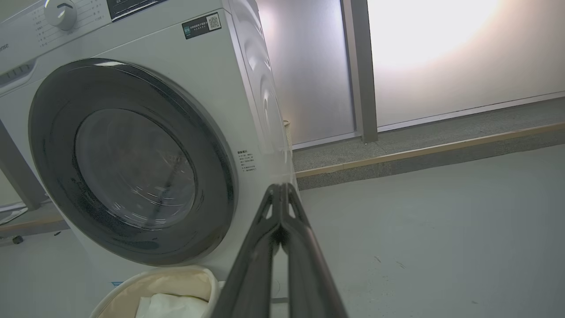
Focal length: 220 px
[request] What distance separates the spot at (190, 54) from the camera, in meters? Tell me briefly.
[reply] The distance from the camera to the spot at (190, 54) is 0.379 m.
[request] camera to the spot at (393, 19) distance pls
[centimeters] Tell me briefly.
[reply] The distance from the camera to the spot at (393, 19) is 115.1 cm.
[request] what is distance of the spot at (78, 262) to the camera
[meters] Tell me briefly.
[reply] Measured from the camera, the spot at (78, 262) is 1.064 m away.
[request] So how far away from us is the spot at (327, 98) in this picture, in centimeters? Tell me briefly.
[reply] Measured from the camera, the spot at (327, 98) is 133.0 cm away.
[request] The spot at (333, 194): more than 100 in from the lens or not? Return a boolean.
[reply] False
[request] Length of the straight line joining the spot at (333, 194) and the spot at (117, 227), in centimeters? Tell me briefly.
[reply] The distance separating the spot at (333, 194) and the spot at (117, 227) is roughly 87.0 cm.
